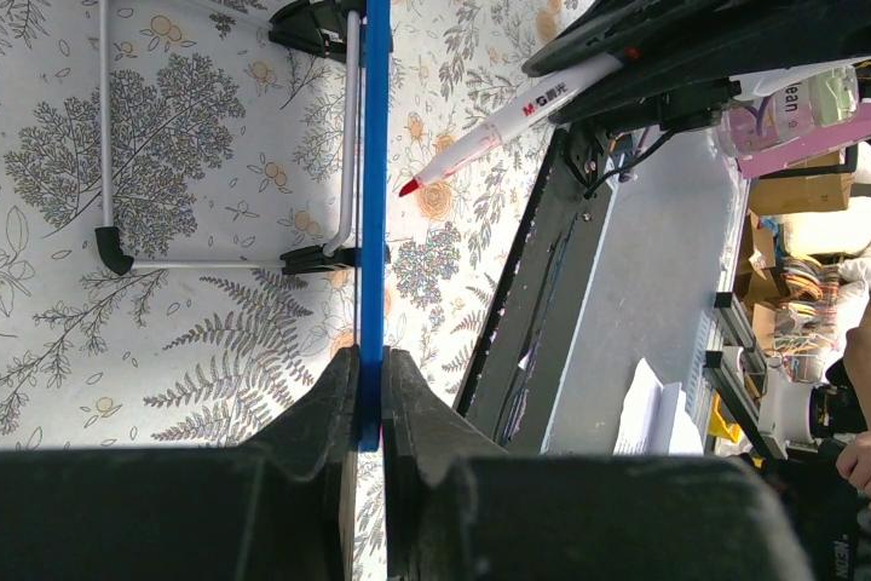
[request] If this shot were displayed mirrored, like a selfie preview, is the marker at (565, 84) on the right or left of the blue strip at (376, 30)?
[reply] left
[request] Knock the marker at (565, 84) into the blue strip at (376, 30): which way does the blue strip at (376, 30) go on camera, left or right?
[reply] left
